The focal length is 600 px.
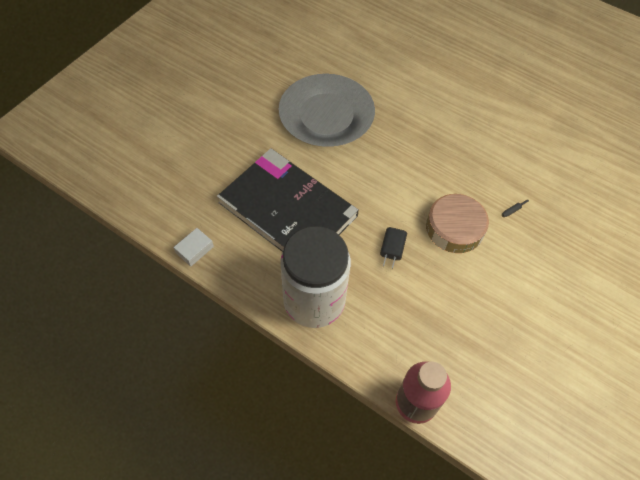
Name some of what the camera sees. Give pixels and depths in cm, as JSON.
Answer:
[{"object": "plug", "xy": [393, 244], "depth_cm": 85.1}, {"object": "jar", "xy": [315, 276], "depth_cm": 69.2}]

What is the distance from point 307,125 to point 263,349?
806 millimetres

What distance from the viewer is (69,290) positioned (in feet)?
5.525

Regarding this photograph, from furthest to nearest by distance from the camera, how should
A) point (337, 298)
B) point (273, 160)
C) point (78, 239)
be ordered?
1. point (78, 239)
2. point (273, 160)
3. point (337, 298)

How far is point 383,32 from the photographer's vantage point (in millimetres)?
1092

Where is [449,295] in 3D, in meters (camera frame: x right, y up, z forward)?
(0.179, -0.077, 0.831)

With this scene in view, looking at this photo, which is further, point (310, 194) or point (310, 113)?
point (310, 113)

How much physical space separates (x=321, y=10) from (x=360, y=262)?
0.532 meters

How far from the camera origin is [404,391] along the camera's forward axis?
69.3 centimetres

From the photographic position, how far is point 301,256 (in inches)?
27.76

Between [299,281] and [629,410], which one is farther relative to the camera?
[629,410]

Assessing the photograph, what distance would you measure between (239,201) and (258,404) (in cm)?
81.2

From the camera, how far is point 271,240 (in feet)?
2.829

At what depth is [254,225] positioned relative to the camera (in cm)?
86.7

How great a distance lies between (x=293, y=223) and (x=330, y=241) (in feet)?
0.516

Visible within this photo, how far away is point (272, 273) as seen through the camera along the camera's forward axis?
84.3 centimetres

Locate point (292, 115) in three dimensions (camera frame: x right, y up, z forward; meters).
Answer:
(-0.045, 0.202, 0.975)

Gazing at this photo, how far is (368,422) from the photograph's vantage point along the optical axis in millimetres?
1519
